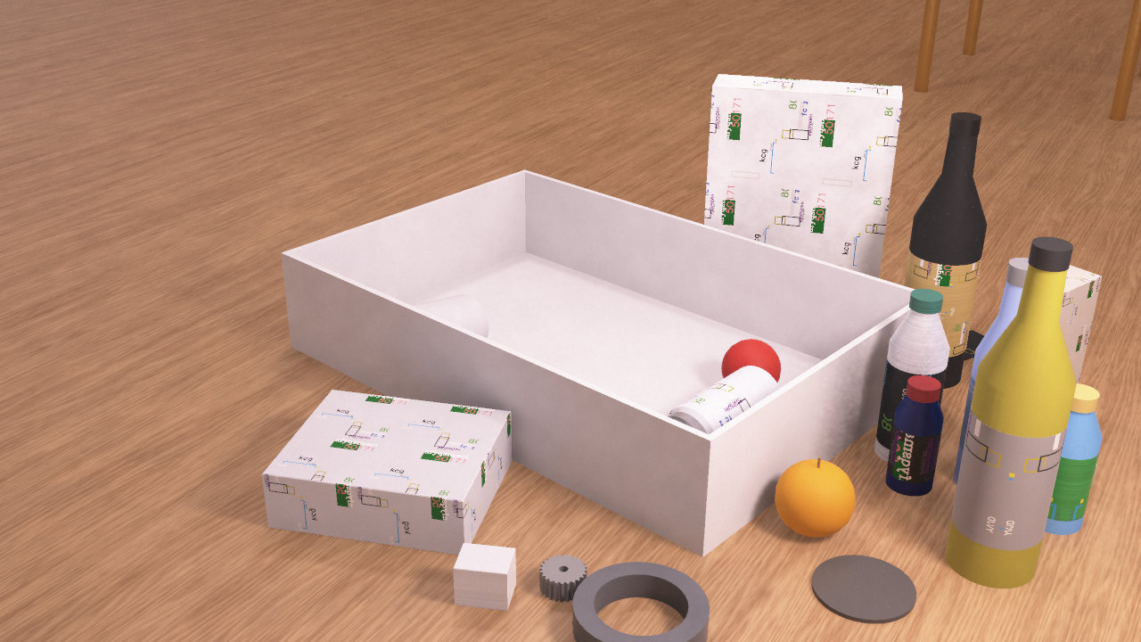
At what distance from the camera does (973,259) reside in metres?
1.271

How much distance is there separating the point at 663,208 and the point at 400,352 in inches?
27.23

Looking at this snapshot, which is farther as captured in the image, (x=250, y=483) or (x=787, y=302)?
(x=787, y=302)

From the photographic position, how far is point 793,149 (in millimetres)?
1399

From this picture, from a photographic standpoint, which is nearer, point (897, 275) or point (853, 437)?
point (853, 437)

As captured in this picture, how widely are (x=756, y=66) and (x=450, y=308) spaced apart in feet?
5.033

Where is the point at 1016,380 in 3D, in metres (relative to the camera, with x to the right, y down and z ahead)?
(0.352, 0.047, 0.944)

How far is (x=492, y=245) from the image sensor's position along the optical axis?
1618 millimetres

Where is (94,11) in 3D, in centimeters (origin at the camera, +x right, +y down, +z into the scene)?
(-124.1, -80.8, 312.5)

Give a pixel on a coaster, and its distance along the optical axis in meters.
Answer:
(864,588), 1.012 meters

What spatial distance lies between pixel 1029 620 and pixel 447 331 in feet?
1.949

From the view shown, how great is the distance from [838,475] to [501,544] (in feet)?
1.004

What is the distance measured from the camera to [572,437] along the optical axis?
112.3 centimetres

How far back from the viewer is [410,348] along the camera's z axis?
1.253 meters

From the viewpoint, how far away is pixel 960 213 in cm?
125.1

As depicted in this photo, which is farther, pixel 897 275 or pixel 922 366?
pixel 897 275

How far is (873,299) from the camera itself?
4.317ft

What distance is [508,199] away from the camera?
5.295 ft
